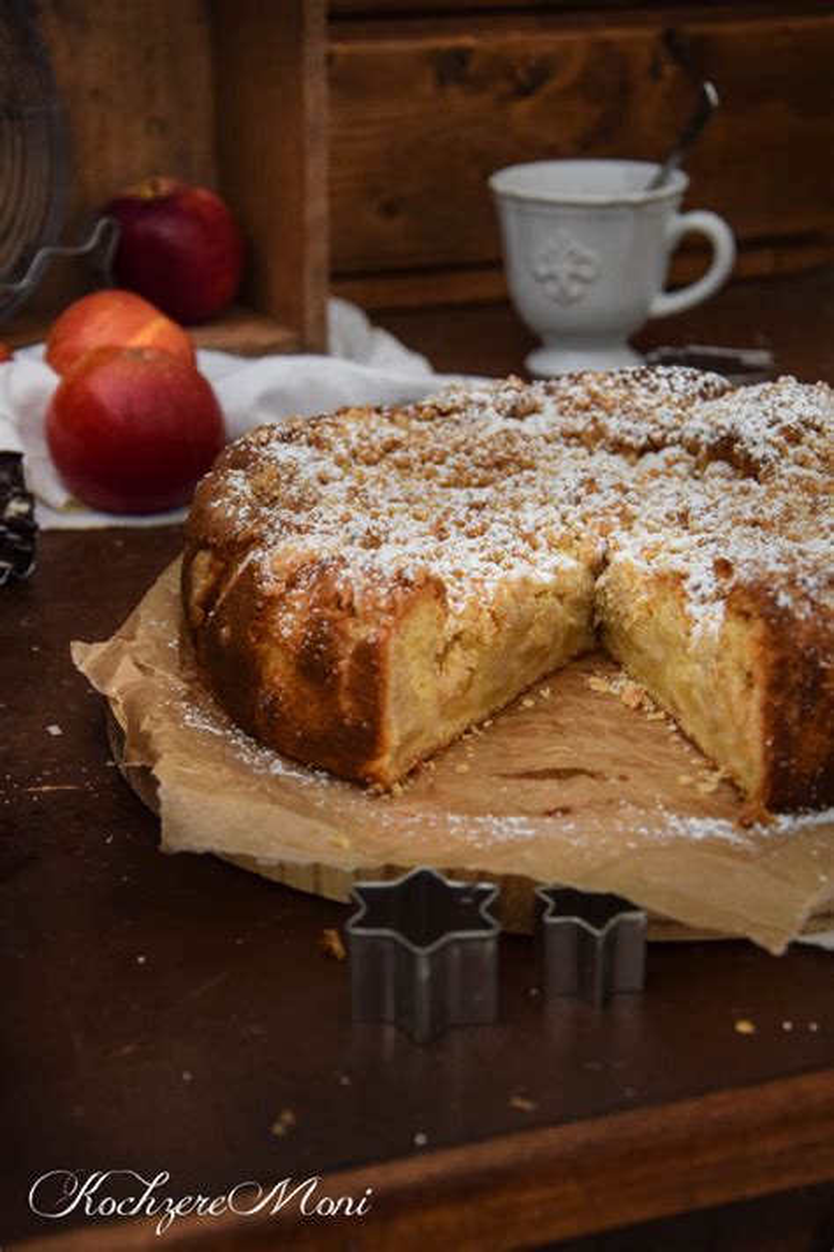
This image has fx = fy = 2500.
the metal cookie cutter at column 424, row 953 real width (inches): 2
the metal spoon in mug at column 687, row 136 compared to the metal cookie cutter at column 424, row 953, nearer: metal cookie cutter
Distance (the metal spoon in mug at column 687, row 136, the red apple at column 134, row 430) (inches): 13
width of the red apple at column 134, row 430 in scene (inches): 3
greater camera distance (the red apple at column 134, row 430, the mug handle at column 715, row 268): mug handle
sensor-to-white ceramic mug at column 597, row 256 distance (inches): 46
